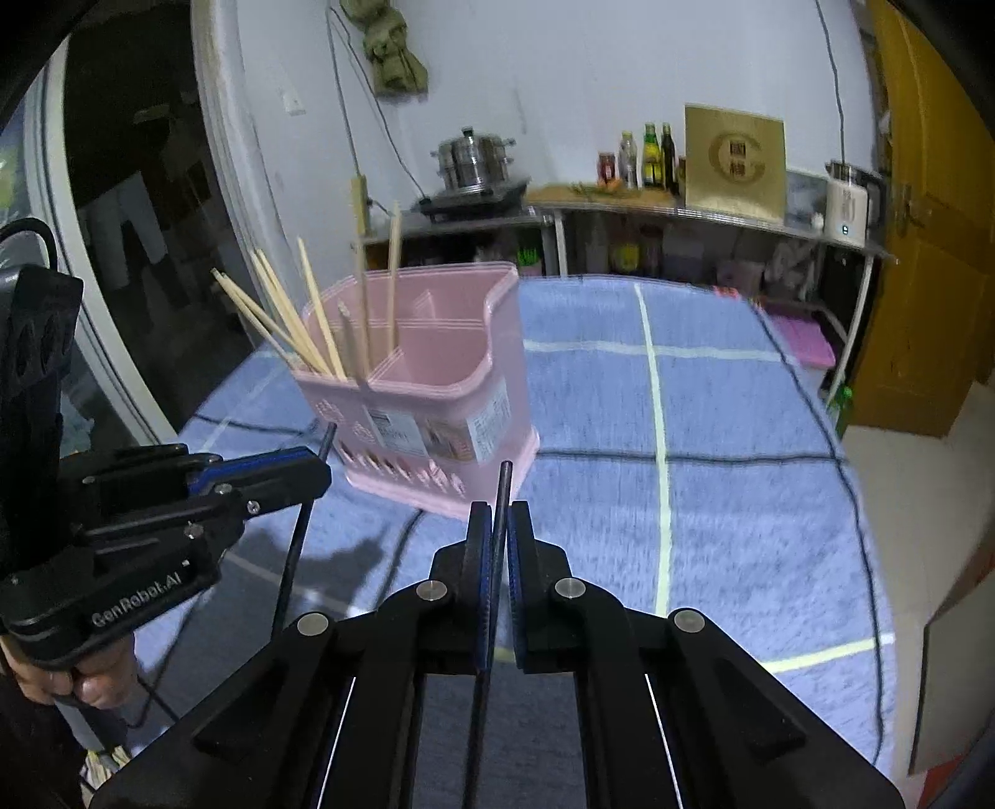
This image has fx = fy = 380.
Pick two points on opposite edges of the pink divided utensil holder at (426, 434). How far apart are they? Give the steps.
Actual size: about 17.7 cm
Edges: (399, 273), (429, 511)
Size in the image = sqrt((429 - 399)^2 + (511 - 273)^2) = 240 px
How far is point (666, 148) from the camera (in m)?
1.010
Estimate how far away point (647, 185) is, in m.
1.126
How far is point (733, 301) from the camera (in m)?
0.429
